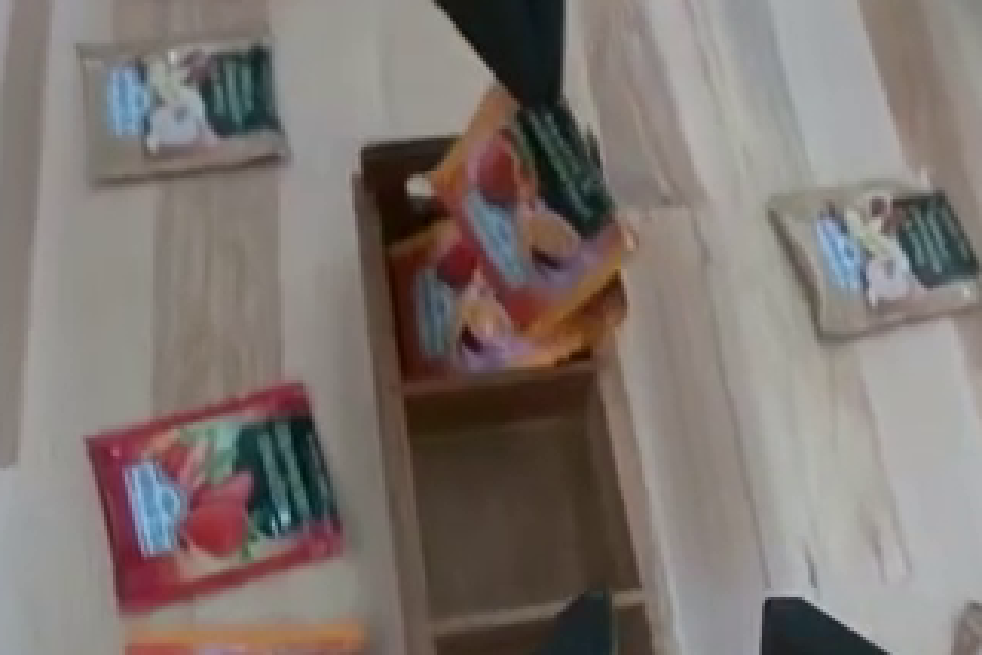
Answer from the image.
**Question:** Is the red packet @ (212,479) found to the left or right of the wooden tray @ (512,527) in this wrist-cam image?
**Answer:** Left

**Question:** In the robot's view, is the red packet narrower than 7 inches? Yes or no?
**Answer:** Yes

